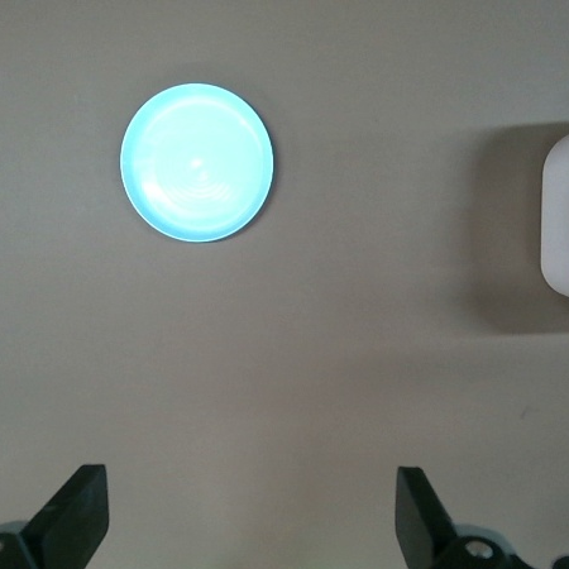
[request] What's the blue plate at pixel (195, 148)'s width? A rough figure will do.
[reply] 18 cm
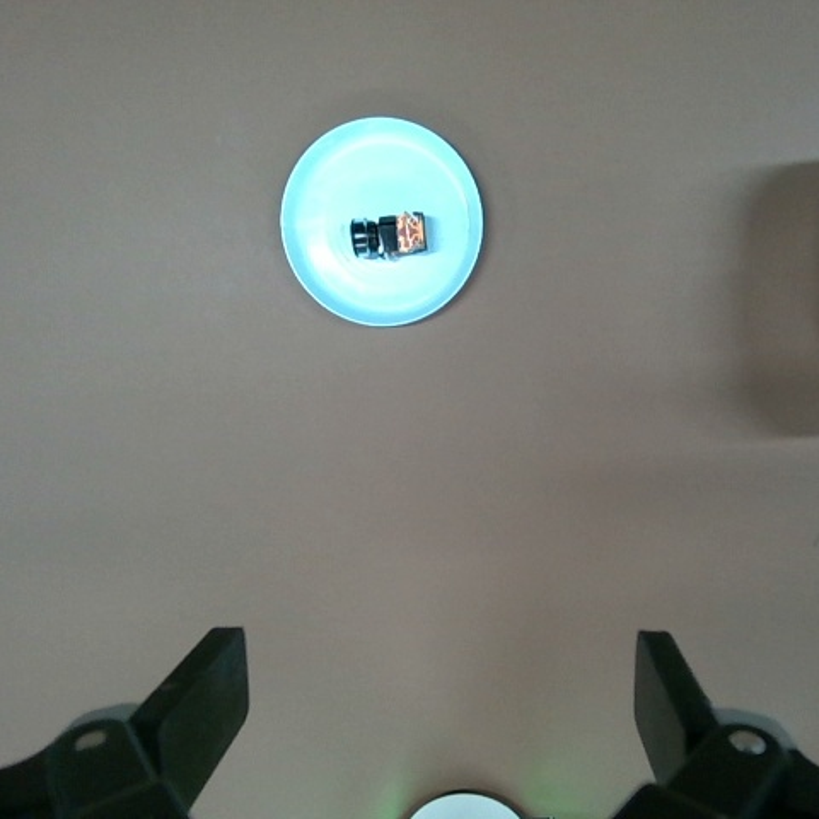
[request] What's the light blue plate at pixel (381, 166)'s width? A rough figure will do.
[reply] 18 cm
